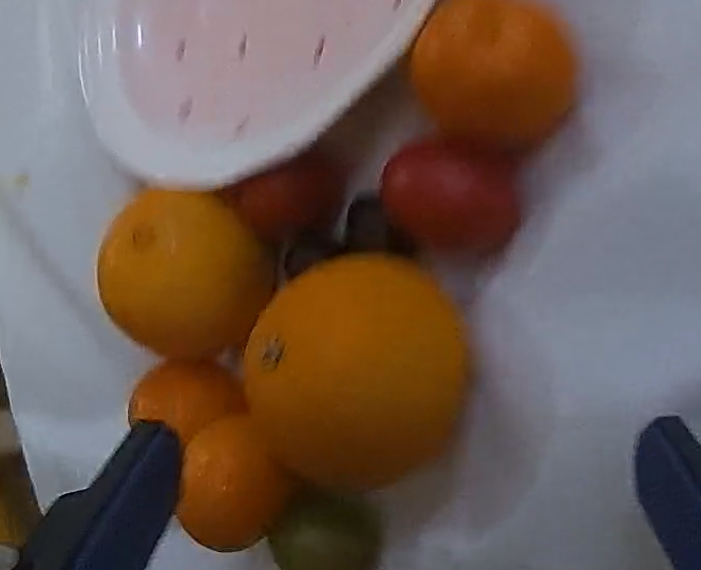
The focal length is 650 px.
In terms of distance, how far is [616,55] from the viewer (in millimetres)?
152

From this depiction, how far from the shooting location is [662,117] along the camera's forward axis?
0.461ft

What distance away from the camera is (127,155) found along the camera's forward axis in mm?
234

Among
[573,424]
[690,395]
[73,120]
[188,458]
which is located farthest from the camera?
[73,120]

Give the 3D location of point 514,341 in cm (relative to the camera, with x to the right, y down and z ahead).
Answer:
(4.2, 1.5, 16.2)

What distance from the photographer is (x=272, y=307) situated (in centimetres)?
16.8

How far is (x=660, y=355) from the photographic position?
0.433 ft

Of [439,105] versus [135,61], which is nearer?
[439,105]

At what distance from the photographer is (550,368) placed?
153mm

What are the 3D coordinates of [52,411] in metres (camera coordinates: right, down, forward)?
(-0.147, 0.062, 0.292)

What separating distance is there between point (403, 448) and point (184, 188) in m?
0.11

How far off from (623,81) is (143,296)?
0.508ft

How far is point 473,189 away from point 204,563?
171 mm

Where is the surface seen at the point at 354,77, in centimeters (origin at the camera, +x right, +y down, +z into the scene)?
(0.0, -5.8, 17.7)

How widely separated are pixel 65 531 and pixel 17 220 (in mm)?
255

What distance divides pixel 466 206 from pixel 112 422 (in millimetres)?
191

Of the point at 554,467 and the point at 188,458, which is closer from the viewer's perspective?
the point at 554,467

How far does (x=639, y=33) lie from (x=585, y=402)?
9.5 cm

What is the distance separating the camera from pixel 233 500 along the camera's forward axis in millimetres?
180

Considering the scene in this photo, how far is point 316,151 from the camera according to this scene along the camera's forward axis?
0.21 meters

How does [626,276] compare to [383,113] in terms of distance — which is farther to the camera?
[383,113]

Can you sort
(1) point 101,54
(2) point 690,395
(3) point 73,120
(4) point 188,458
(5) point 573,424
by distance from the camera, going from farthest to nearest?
(3) point 73,120, (1) point 101,54, (4) point 188,458, (5) point 573,424, (2) point 690,395

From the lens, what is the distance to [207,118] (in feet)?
0.78
